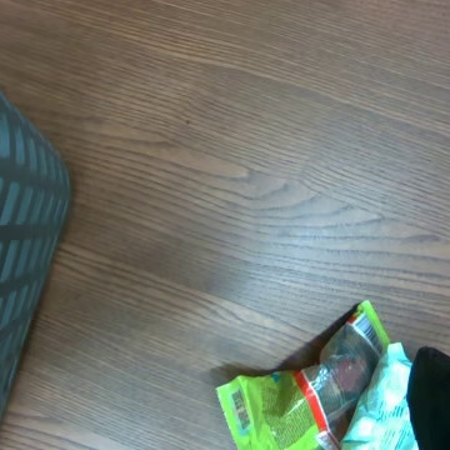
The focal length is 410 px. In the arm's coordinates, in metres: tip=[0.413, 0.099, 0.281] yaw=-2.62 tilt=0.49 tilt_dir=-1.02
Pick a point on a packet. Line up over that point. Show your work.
Packet: at (286, 408)
Where the gripper would land: (195, 274)
Offset right in the picture ~ 0.076 m
Offset up in the picture ~ -0.106 m
Picture right, in the arm's axes = (cos(yaw), sin(yaw)) = (cos(-2.62), sin(-2.62)) = (-0.867, -0.498)
Picture up, in the arm's axes = (-sin(yaw), cos(yaw)) = (0.498, -0.867)
Move = offset right * picture right + offset up * picture up = 0.076 * (-0.867, -0.498) + (-0.106) * (0.498, -0.867) = (-0.119, 0.054) m
Goal = tip + move = (0.413, 0.099) + (-0.119, 0.054) = (0.294, 0.153) m
Length of the move = sqrt((-0.119)**2 + 0.054**2) = 0.131 m
Already lined up (within 0.02 m)? 0.131 >= 0.02, so no
